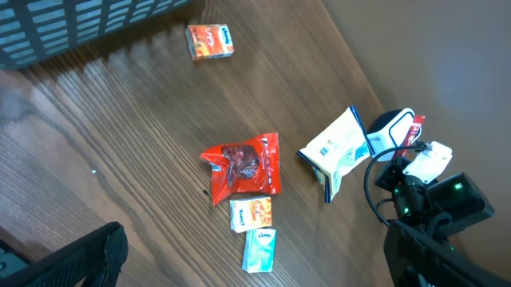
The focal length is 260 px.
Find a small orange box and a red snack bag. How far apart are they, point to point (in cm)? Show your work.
Small orange box: at (208, 37), depth ≈ 43.6 cm
Red snack bag: at (245, 162), depth ≈ 42.6 cm
Difference in the image plane ≈ 22.0 cm
Depth difference = 43.6 - 42.6 = 1.0 cm
Straight-line distance = √(difference in the image plane² + depth difference²) = √(22.0² + 1.0²) = 22.0 cm
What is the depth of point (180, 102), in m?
0.43
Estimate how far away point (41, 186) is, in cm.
32.6
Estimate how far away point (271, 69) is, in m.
0.53
